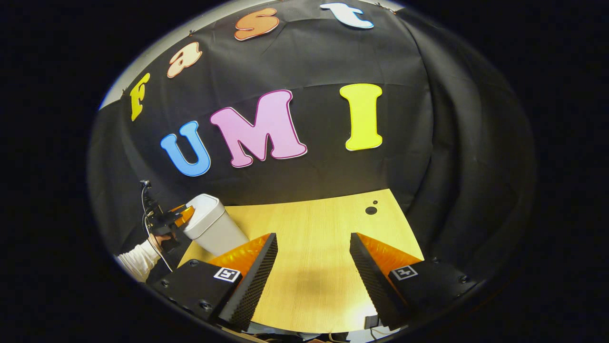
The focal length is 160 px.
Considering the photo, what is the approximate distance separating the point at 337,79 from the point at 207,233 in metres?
0.750

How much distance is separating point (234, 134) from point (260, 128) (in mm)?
127

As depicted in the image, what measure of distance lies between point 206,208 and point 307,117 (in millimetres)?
524

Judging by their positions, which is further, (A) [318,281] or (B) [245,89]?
(B) [245,89]

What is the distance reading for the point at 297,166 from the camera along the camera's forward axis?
0.661 meters

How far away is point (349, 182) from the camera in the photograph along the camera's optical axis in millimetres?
692

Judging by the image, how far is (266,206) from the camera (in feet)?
2.721

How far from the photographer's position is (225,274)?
2.46 inches

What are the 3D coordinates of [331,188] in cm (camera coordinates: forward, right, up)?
(72.2, 12.7, -7.3)

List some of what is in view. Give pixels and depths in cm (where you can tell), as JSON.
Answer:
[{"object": "light wooden table", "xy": [314, 214], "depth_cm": 68.9}, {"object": "white bin", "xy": [214, 228], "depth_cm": 44.7}, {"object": "white sleeve", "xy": [137, 259]}]

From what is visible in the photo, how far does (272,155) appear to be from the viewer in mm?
632

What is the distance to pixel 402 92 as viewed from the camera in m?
0.413

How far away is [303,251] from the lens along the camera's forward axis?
1.691ft

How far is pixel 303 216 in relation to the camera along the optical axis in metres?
0.693

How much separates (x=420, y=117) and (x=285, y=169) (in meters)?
0.658

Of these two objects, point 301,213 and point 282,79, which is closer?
point 282,79

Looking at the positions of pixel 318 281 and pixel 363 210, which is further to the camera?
pixel 363 210

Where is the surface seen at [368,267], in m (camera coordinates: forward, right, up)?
(0.082, 0.045, -0.073)
